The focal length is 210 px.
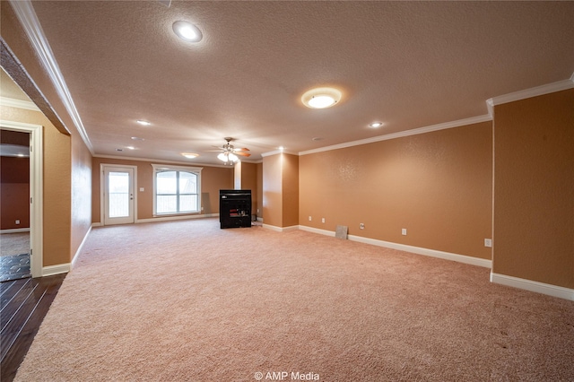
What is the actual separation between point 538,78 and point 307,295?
345 cm

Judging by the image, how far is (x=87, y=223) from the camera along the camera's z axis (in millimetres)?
5332

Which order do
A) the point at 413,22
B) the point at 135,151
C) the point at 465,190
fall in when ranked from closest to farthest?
the point at 413,22, the point at 465,190, the point at 135,151

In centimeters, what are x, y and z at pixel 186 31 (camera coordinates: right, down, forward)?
(-74, -117, 153)

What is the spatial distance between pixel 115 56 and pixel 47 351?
95.5 inches

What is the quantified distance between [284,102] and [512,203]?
10.4ft

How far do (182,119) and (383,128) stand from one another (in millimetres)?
3638

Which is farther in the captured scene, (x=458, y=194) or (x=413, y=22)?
(x=458, y=194)

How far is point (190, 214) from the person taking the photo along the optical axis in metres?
8.68

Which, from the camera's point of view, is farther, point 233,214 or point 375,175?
point 233,214

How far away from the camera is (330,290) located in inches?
99.7

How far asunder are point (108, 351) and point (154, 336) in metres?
0.29

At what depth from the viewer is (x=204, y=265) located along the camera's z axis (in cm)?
334

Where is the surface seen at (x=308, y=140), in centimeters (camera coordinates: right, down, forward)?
(52, -120, 491)

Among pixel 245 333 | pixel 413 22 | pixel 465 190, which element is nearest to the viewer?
pixel 413 22

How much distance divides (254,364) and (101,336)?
1339mm

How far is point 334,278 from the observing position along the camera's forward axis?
2893mm

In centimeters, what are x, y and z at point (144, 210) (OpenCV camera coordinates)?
(-524, 71, 763)

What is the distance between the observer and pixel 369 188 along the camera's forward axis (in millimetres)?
4766

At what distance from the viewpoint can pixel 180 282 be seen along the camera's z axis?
2.72 meters

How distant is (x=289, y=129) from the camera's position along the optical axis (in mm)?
4016

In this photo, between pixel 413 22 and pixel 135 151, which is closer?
pixel 413 22

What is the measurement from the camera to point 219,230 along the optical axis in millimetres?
6367
